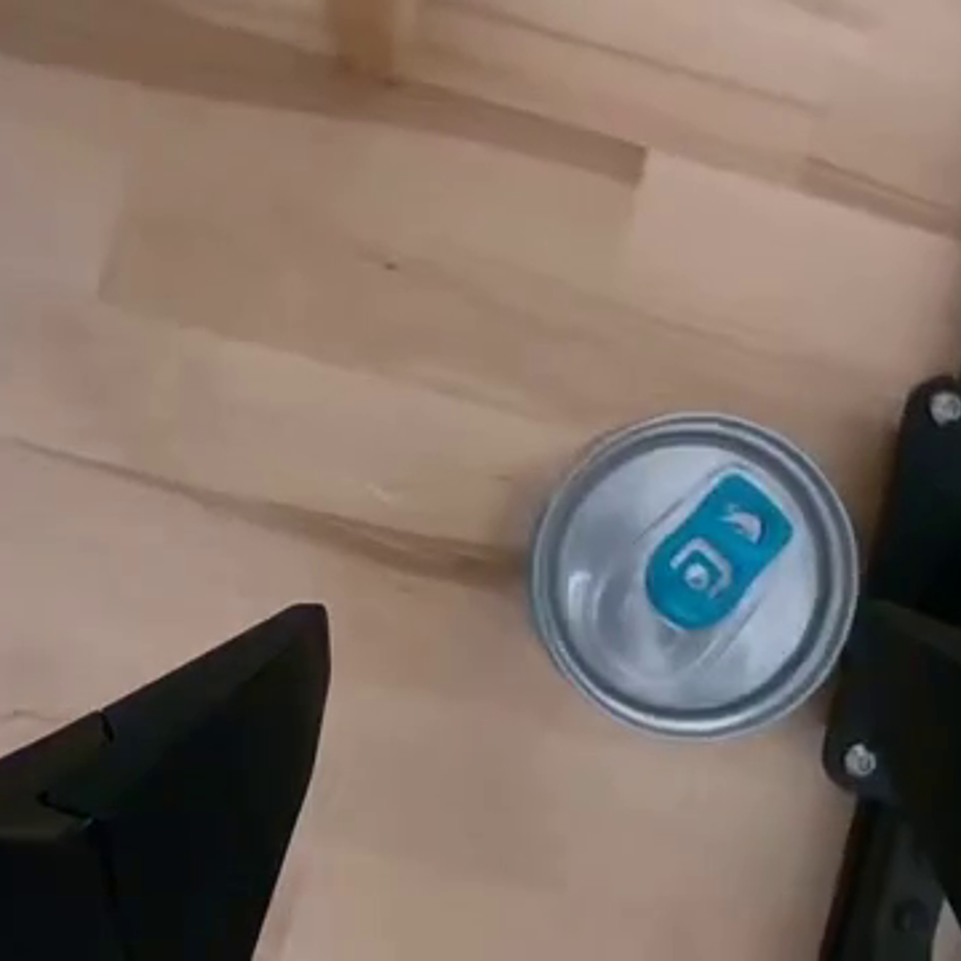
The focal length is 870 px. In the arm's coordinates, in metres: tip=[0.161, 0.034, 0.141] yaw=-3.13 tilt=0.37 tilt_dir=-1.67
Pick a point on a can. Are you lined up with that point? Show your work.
Can: at (695, 545)
Spot straight below the gripper: (536, 556)
Gap right in the picture ~ 0.044 m
Gap up in the picture ~ 0.003 m
Picture right, in the arm's axes = (cos(yaw), sin(yaw)) = (cos(-3.13), sin(-3.13)) = (-1.000, -0.012)
Picture up, in the arm's axes = (-sin(yaw), cos(yaw)) = (0.012, -1.000)
Move = gap right * picture right + gap up * picture up = 0.044 * (-1.000, -0.012) + 0.003 * (0.012, -1.000) = (-0.044, -0.004) m
Target = tip + move = (0.161, 0.034) + (-0.044, -0.004) = (0.117, 0.030) m
Distance to move = sqrt((-0.044)**2 + (-0.004)**2) = 0.044 m
Lined up (within 0.02 m)? 0.044 >= 0.02, so no
